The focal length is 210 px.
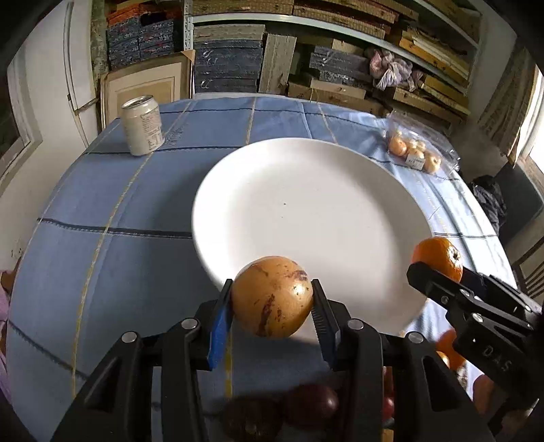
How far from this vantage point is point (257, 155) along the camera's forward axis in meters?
0.241

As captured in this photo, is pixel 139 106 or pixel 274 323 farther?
pixel 139 106

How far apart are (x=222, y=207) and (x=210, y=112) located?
11.83 inches

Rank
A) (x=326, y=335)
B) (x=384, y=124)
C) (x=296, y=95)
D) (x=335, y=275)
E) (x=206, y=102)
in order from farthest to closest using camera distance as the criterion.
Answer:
1. (x=296, y=95)
2. (x=384, y=124)
3. (x=206, y=102)
4. (x=335, y=275)
5. (x=326, y=335)

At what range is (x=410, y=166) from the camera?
340mm

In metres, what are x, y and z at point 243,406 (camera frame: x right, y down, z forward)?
(-0.019, 0.115, 0.101)

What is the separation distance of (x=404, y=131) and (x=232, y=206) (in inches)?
15.92

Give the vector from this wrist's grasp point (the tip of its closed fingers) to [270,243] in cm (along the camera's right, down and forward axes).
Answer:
(-0.2, -2.4, 6.4)

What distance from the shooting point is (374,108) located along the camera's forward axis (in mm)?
1047

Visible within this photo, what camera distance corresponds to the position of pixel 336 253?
19.6 cm

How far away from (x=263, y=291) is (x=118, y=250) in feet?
0.585

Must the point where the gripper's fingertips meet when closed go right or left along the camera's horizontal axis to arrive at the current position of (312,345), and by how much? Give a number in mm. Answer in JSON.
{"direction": "right", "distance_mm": 31}

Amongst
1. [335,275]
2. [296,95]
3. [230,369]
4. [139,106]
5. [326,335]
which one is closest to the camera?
[326,335]

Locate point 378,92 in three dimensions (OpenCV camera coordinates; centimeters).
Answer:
(64.8, -86.0, 96.1)

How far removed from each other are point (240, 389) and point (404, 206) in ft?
0.863

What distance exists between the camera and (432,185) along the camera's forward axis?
31.4 centimetres

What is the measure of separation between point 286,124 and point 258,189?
0.207m

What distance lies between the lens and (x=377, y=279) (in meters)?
0.182

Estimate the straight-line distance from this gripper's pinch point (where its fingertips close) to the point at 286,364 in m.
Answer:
0.068

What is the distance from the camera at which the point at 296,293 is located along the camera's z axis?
0.307ft

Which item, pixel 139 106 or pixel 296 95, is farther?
pixel 296 95

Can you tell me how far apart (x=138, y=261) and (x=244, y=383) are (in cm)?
14.6

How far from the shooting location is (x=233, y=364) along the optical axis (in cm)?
13.3

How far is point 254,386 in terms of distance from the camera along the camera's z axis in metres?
0.124

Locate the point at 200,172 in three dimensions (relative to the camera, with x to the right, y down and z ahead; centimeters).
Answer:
(-9.6, -7.7, 25.5)

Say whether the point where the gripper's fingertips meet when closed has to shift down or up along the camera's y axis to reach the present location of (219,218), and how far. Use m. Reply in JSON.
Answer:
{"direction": "up", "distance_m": 0.047}

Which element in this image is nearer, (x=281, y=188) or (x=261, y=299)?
(x=261, y=299)
